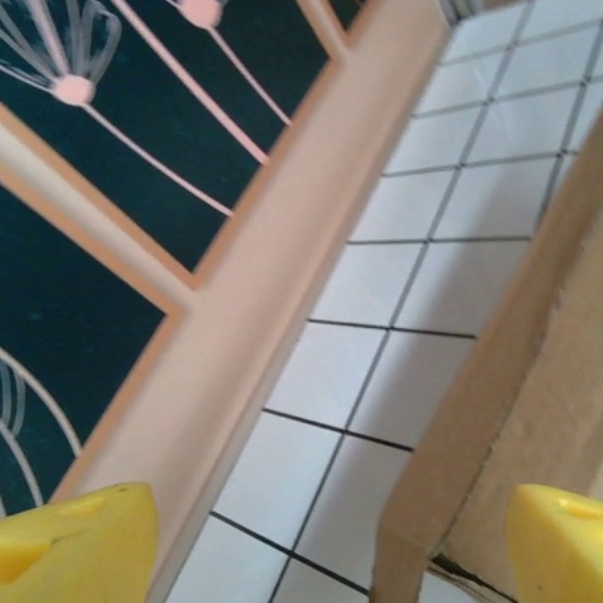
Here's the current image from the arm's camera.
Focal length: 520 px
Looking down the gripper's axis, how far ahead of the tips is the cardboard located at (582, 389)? ~82 millimeters.
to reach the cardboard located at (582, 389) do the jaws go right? Yes.
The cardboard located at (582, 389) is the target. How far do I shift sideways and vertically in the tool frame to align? Right by 88 millimeters, down by 29 millimeters.
